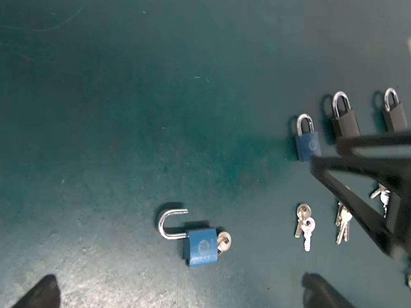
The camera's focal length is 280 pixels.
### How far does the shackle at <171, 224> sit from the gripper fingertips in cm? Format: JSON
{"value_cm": 11.8}

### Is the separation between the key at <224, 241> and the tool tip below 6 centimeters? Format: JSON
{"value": false}

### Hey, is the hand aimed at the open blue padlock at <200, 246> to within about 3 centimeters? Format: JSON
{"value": false}

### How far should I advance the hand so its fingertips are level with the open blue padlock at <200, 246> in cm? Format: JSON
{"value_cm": 9.0}

